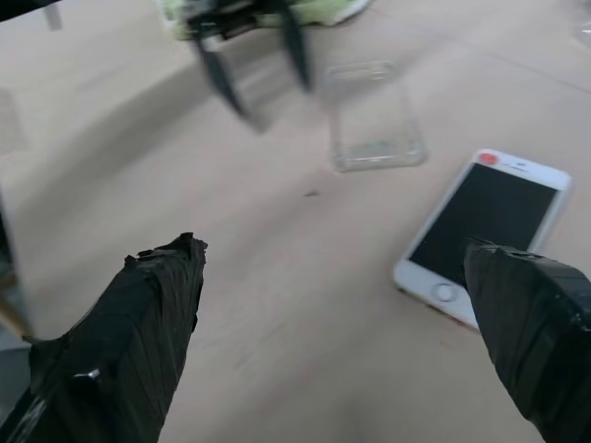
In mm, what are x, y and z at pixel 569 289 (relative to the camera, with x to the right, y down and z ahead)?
(48, 12, 67)

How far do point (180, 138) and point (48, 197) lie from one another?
0.341ft

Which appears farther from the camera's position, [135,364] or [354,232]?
[354,232]

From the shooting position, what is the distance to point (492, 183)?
22.3 centimetres

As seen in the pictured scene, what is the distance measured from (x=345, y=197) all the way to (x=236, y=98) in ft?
0.406

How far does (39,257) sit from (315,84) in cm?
23.3

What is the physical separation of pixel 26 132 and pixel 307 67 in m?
0.256

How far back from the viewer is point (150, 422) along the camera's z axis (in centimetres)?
6.7

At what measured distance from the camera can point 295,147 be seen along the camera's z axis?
27.3 cm

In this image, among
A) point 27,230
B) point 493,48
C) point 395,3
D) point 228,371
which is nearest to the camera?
point 228,371

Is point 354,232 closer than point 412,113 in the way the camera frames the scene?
Yes

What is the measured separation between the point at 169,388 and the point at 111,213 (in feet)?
0.692

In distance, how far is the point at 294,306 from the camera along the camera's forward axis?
19.8 centimetres

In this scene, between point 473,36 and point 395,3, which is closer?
point 473,36

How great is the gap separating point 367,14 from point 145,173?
0.257 metres

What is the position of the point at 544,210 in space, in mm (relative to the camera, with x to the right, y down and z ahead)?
(133, -6, 207)

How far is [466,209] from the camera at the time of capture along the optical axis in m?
0.216

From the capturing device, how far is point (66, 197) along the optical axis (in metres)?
0.277

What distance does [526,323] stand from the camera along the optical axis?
0.073 metres

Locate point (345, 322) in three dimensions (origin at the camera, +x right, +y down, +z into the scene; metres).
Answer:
(0.024, 0.049, 0.189)

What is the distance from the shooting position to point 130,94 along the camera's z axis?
13.87 inches

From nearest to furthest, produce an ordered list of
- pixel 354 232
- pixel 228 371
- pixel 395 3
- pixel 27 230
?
pixel 228 371, pixel 354 232, pixel 27 230, pixel 395 3

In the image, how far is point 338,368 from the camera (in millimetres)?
175
